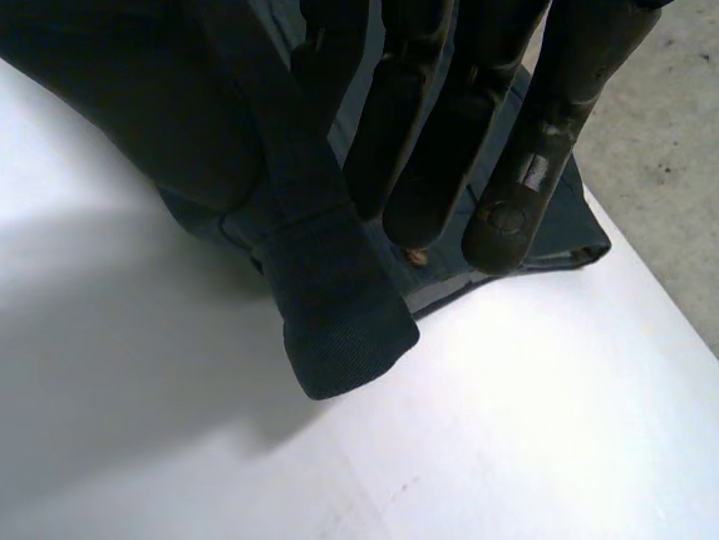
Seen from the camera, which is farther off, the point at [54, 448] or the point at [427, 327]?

the point at [427, 327]

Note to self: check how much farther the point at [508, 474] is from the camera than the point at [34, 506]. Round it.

4 in

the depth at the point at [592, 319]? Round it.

15 in

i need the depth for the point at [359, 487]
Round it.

6 in

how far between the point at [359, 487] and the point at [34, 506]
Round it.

4 in

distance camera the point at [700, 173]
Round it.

21 in

